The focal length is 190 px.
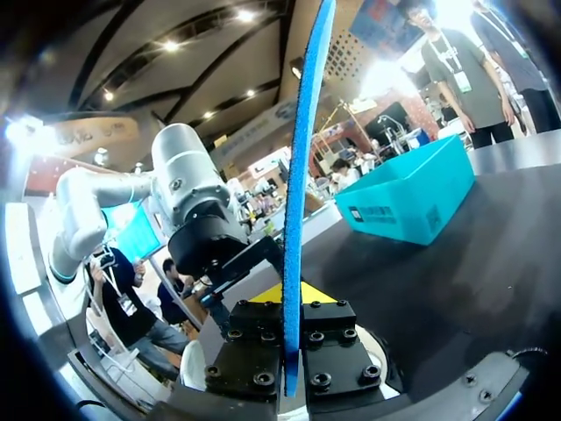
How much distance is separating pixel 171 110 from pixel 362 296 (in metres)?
6.482

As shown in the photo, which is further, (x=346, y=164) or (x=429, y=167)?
(x=346, y=164)

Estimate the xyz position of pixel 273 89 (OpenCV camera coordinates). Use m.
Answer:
(-0.782, -4.854, 5.903)

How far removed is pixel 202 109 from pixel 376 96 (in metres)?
5.888

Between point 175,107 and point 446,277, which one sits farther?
point 175,107

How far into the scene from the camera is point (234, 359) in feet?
0.169

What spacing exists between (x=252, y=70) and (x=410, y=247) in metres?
6.601

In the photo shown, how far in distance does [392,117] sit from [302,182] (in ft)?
21.996

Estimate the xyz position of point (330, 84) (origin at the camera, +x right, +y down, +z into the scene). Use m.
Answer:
(1.371, -4.784, 5.405)

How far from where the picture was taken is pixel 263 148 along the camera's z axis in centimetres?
644.1

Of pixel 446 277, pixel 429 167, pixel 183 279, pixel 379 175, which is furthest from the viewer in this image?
pixel 183 279

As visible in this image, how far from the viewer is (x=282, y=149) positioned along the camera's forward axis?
21.452 feet

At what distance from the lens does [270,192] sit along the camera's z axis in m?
2.734

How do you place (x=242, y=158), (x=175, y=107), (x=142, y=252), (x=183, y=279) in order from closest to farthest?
(x=142, y=252) → (x=183, y=279) → (x=175, y=107) → (x=242, y=158)

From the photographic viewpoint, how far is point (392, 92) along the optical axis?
4.322m

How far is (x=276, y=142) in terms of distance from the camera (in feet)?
21.065

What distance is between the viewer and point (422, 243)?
29.7 centimetres

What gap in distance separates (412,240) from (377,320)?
0.195m

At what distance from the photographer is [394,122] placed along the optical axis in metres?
4.995

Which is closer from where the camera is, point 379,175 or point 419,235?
point 419,235

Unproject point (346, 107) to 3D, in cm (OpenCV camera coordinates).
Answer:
(184.1, -373.8, 540.1)

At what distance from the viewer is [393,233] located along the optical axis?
0.389m

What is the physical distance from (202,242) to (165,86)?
590.5 cm
